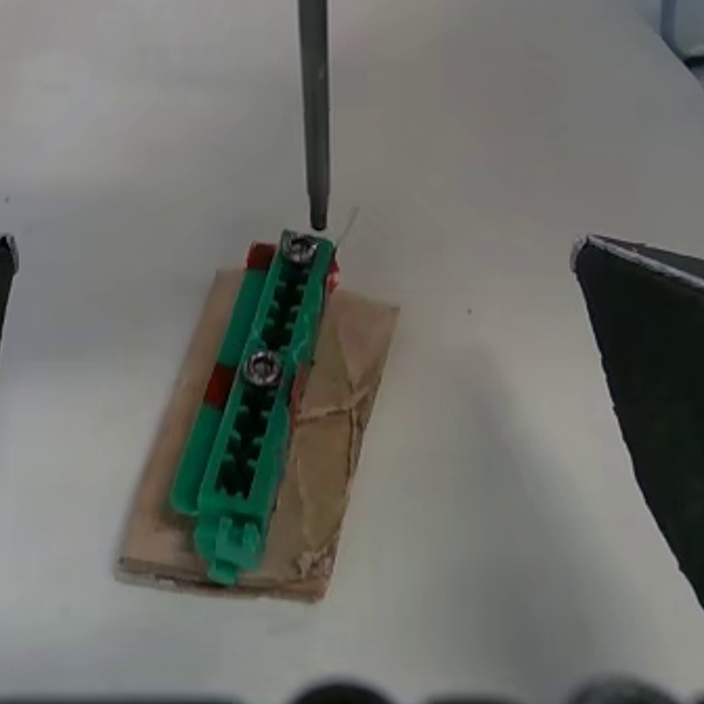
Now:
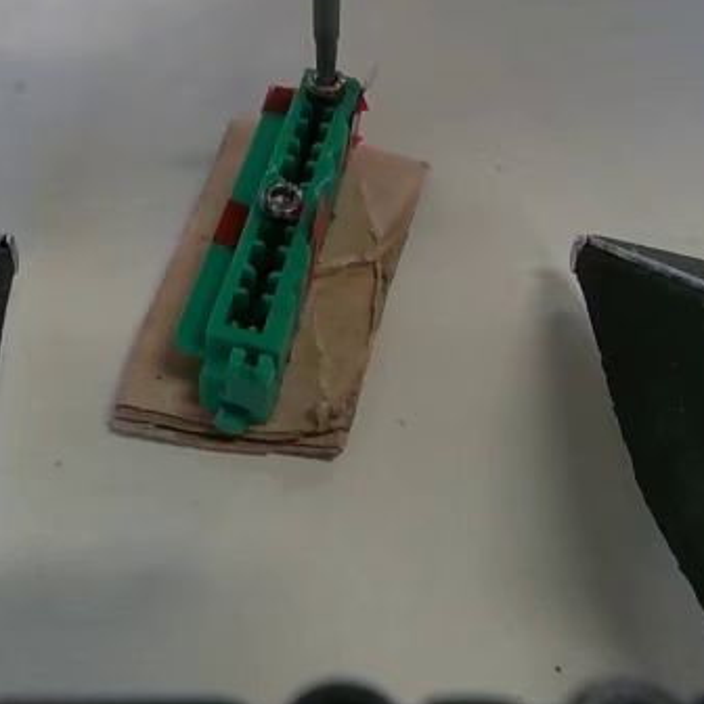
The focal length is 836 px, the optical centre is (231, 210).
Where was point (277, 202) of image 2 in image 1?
[259, 370]
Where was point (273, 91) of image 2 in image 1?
[255, 247]
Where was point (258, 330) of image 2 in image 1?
[244, 495]
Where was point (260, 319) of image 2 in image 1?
[246, 484]
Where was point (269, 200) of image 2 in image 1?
[251, 368]
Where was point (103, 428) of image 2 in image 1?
[108, 576]
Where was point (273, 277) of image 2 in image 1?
[256, 442]
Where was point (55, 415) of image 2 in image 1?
[64, 559]
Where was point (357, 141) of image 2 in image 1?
[334, 286]
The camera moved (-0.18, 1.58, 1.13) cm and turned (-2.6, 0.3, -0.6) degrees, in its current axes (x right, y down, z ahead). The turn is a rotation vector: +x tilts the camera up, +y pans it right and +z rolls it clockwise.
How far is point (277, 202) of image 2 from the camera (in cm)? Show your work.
In image 1: (259, 370)
Lens distortion: small
Corrected for the turn = (259, 370) rotated by (2.6, -0.3, 0.6) degrees = (253, 331)
Shift in y = 331 − 202 = 129 px
Pixels from centre = 331 − 210 = 121 px
Depth = (focal length × move down − pixels from centre × move ahead) / shift = (836 × 1.58 − 121 × 1.13) / 129 = (1320.88 − 136.73) / 129 = 1184.15 / 129 = 9.2 cm
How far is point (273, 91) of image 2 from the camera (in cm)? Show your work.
In image 1: (255, 247)
Lens distortion: small
Corrected for the turn = (255, 247) rotated by (2.6, -0.3, 0.6) degrees = (250, 209)
Shift in y = 209 − 91 = 118 px
Pixels from centre = 209 − 210 = -1 px
Depth = (focal length × move down − pixels from centre × move ahead) / shift = (836 × 1.58 − (-1) × 1.13) / 118 = (1320.88 − (-1.13)) / 118 = 1322.01 / 118 = 11.2 cm
